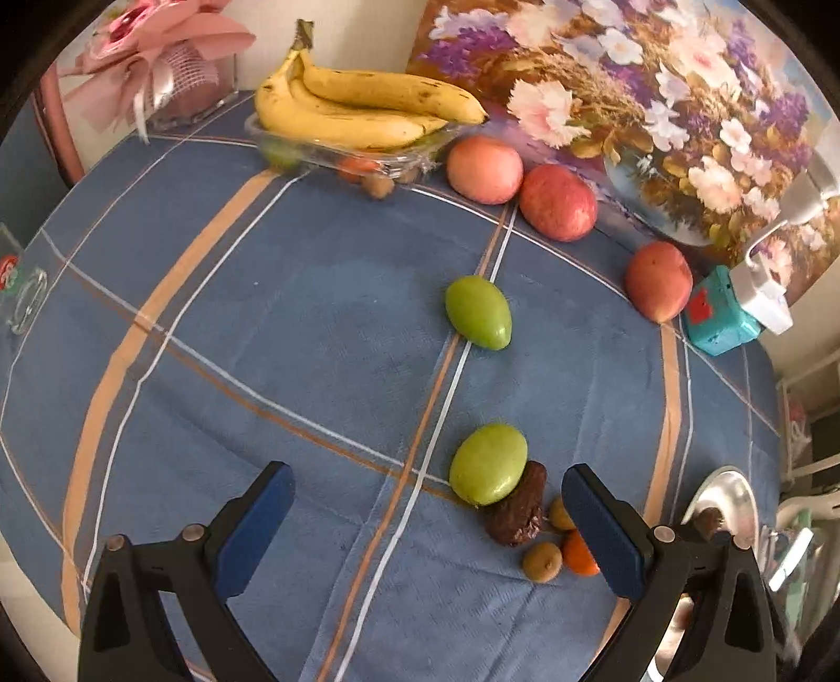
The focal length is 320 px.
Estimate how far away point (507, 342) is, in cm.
21.3
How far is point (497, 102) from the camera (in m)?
0.236
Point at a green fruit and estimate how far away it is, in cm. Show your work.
Location: (488, 462)
Endpoints: (469, 503), (508, 425)
Apparent size = sqrt((508 - 469)^2 + (503 - 425)^2) = 87 px
Physical size: about 4.9 cm
Depth = focal length * physical size / apparent size = 320 * 4.9 / 87 = 18.0 cm
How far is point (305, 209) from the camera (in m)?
0.237
